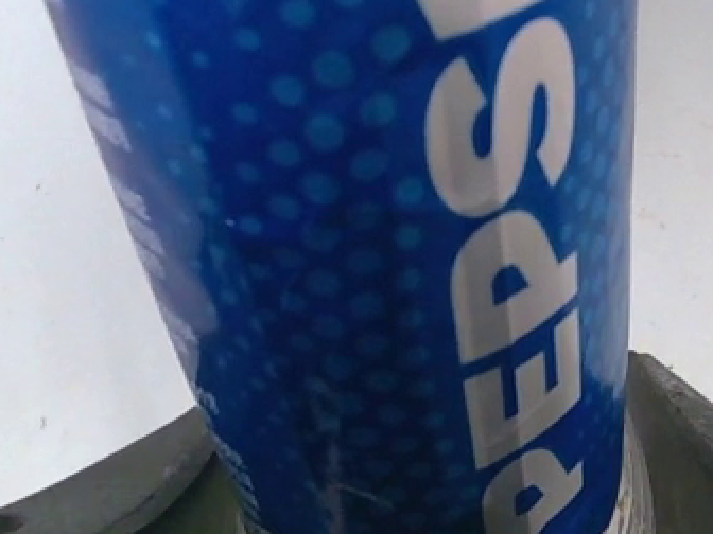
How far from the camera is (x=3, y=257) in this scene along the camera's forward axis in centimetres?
63.8

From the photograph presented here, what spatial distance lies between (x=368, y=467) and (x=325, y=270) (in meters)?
0.02

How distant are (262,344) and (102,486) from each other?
0.04 metres

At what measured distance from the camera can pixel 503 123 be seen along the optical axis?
0.198 ft

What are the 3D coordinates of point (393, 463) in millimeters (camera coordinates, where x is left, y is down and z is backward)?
(-4, 18, -76)

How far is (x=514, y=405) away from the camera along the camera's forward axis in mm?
75

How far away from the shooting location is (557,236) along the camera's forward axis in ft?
0.22

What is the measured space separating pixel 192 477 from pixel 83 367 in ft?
1.58

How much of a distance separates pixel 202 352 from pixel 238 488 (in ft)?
0.07

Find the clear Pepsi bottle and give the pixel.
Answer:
(359, 187)

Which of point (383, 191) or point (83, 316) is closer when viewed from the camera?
point (383, 191)

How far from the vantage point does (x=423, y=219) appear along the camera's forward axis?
0.06m

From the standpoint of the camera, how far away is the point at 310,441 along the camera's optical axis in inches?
3.01

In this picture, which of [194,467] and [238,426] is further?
[194,467]

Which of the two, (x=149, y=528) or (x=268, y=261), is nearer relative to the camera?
(x=268, y=261)

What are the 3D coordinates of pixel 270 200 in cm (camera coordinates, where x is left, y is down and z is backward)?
(0.6, -0.5, -6.2)

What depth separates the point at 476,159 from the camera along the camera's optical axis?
0.06 metres

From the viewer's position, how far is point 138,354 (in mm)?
531
